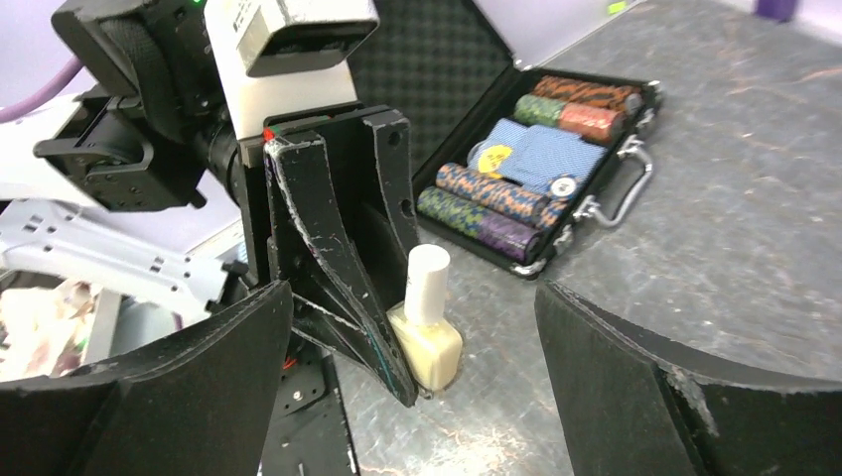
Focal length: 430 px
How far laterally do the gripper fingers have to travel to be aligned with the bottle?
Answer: Right: 0.2 in.
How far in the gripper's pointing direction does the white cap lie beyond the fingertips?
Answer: 0.6 in.
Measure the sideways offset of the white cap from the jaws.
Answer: Right: 0.2 in.
